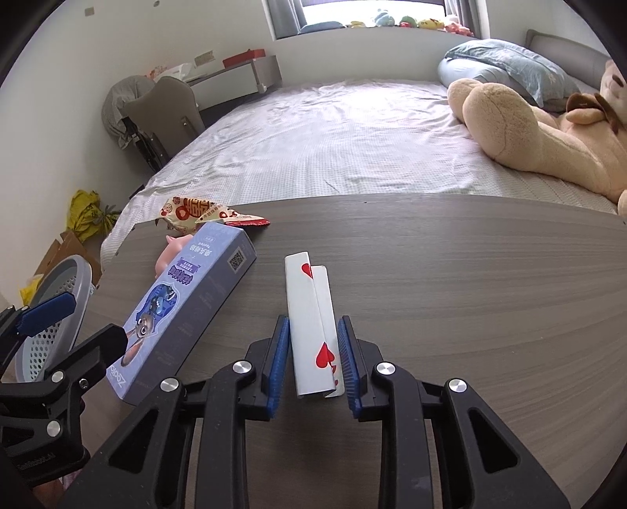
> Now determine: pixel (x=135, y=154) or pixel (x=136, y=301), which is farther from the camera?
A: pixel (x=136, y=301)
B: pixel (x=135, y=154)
B: pixel (x=135, y=154)
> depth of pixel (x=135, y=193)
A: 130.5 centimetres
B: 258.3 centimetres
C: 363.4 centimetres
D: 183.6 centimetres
A: 130.5 centimetres
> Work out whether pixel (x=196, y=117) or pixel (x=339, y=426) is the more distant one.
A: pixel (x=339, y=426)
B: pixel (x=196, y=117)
B: pixel (x=196, y=117)
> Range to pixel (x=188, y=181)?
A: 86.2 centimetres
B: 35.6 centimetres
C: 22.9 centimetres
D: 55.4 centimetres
D: 55.4 centimetres
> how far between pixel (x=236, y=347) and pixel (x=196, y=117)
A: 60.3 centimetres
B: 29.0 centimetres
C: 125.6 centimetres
C: 125.6 centimetres
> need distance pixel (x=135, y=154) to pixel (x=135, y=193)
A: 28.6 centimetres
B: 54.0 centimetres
A: 28.6 centimetres
